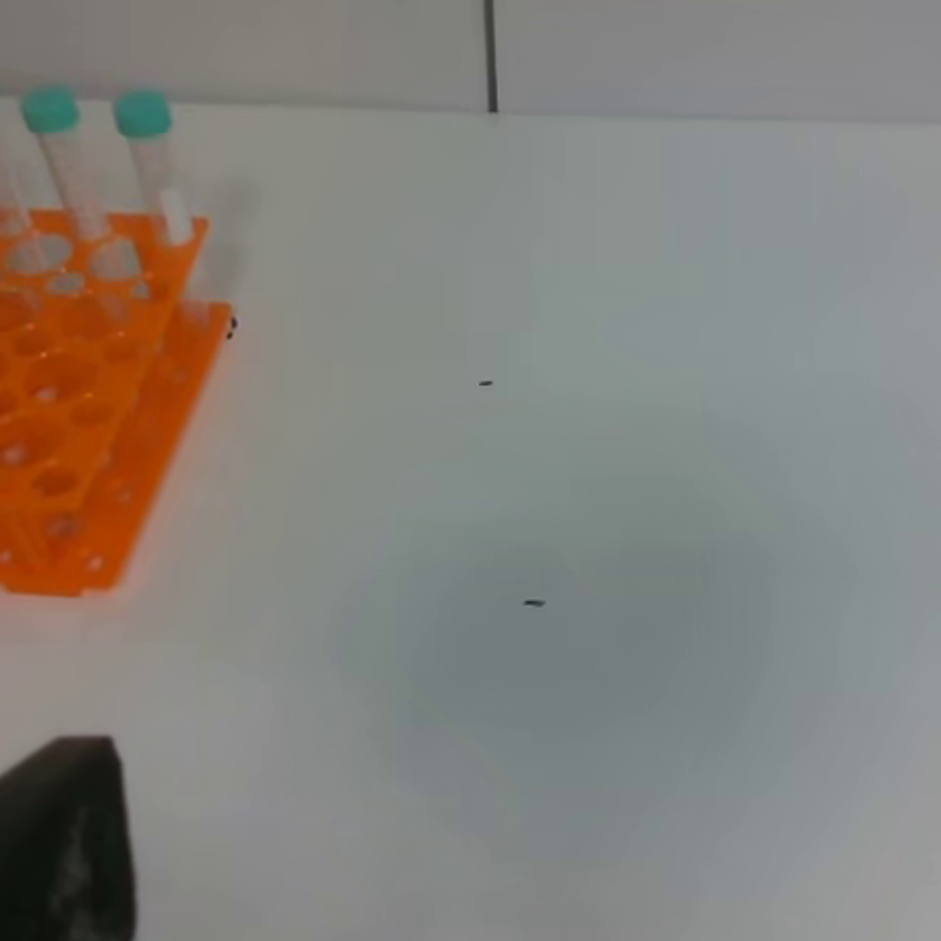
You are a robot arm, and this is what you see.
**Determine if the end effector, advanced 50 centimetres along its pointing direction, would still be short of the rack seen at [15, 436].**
no

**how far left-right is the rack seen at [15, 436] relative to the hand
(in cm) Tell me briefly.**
18.2 centimetres to the left, more or less.

